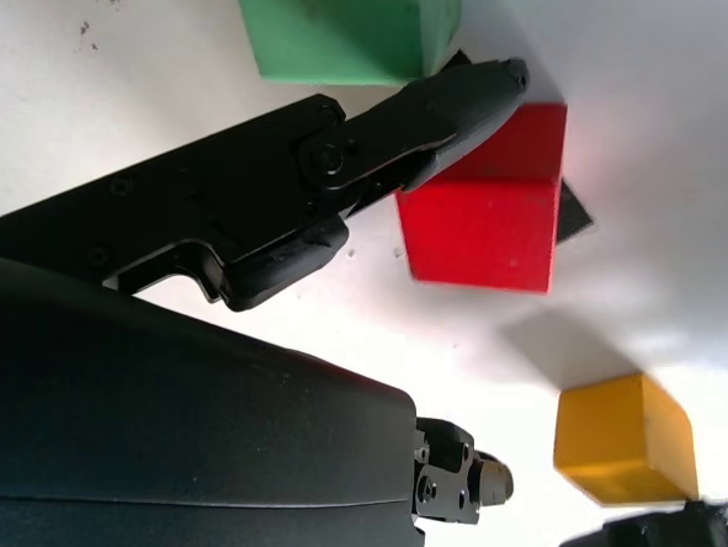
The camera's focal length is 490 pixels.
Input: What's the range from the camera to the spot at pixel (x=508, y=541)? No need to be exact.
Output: 44 cm
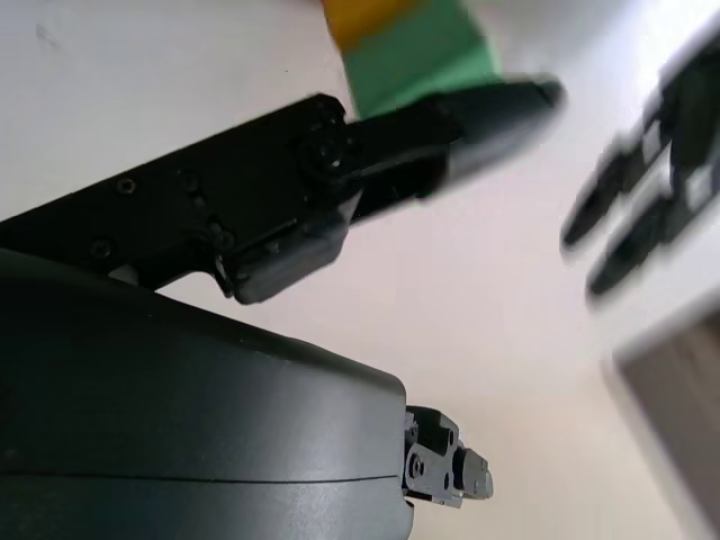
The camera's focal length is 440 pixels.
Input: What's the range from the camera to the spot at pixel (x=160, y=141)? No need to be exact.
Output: 30 cm
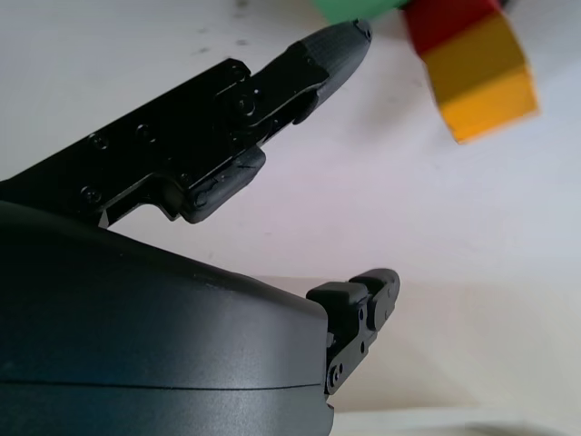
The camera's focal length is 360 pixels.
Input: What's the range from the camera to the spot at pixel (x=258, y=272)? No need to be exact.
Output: 67 cm
